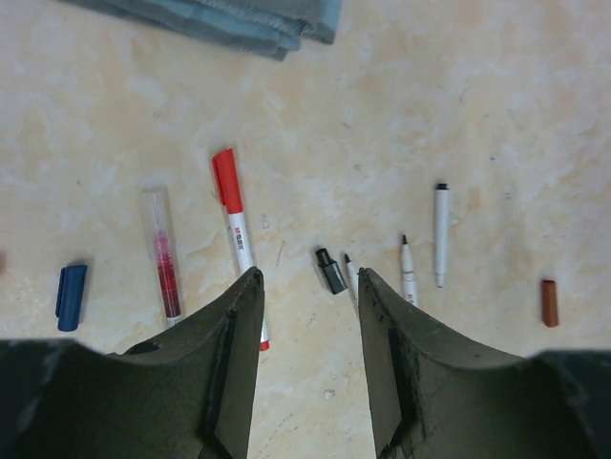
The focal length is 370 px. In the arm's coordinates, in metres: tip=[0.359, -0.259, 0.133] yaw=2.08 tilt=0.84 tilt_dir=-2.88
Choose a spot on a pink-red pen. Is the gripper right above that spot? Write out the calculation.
Pink-red pen: pixel (162, 252)
Going straight down, the gripper lands at: (271, 246)
Error right in the image: about -0.071 m
Error up in the image: about 0.000 m
Image right, in the arm's axes = (cos(yaw), sin(yaw)) = (cos(2.08), sin(2.08)) = (-0.487, 0.873)
Image up, in the arm's axes = (-sin(yaw), cos(yaw)) = (-0.873, -0.487)
Move = error right * image right + error up * image up = -0.071 * (-0.487, 0.873) + 0.000 * (-0.873, -0.487) = (0.035, -0.062) m
New position = tip + move = (0.359, -0.259) + (0.035, -0.062) = (0.394, -0.321) m
Distance to move = sqrt(0.035^2 + (-0.062)^2) = 0.071 m
Lined up (within 0.02 m)? 0.071 >= 0.02, so no
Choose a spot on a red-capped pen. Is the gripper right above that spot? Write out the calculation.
Red-capped pen: pixel (234, 239)
Going straight down, the gripper lands at: (271, 246)
Error right in the image: about -0.026 m
Error up in the image: about 0.007 m
Image right, in the arm's axes = (cos(yaw), sin(yaw)) = (cos(2.08), sin(2.08)) = (-0.487, 0.873)
Image up, in the arm's axes = (-sin(yaw), cos(yaw)) = (-0.873, -0.487)
Move = error right * image right + error up * image up = -0.026 * (-0.487, 0.873) + 0.007 * (-0.873, -0.487) = (0.007, -0.026) m
New position = tip + move = (0.359, -0.259) + (0.007, -0.026) = (0.366, -0.285) m
Distance to move = sqrt(0.007^2 + (-0.026)^2) = 0.027 m
Lined up (within 0.02 m)? 0.027 >= 0.02, so no
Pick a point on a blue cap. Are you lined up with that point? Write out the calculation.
Blue cap: pixel (70, 295)
Going straight down, the gripper lands at: (271, 246)
Error right in the image: about -0.125 m
Error up in the image: about -0.025 m
Image right, in the arm's axes = (cos(yaw), sin(yaw)) = (cos(2.08), sin(2.08)) = (-0.487, 0.873)
Image up, in the arm's axes = (-sin(yaw), cos(yaw)) = (-0.873, -0.487)
Move = error right * image right + error up * image up = -0.125 * (-0.487, 0.873) + (-0.025) * (-0.873, -0.487) = (0.083, -0.097) m
New position = tip + move = (0.359, -0.259) + (0.083, -0.097) = (0.442, -0.356) m
Distance to move = sqrt(0.083^2 + (-0.097)^2) = 0.128 m
Lined up (within 0.02 m)? 0.128 >= 0.02, so no
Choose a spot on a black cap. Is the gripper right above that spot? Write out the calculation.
Black cap: pixel (329, 272)
Going straight down, the gripper lands at: (271, 246)
Error right in the image: about 0.041 m
Error up in the image: about -0.018 m
Image right, in the arm's axes = (cos(yaw), sin(yaw)) = (cos(2.08), sin(2.08)) = (-0.487, 0.873)
Image up, in the arm's axes = (-sin(yaw), cos(yaw)) = (-0.873, -0.487)
Move = error right * image right + error up * image up = 0.041 * (-0.487, 0.873) + (-0.018) * (-0.873, -0.487) = (-0.004, 0.045) m
New position = tip + move = (0.359, -0.259) + (-0.004, 0.045) = (0.355, -0.214) m
Distance to move = sqrt((-0.004)^2 + 0.045^2) = 0.045 m
Lined up (within 0.02 m)? 0.045 >= 0.02, so no
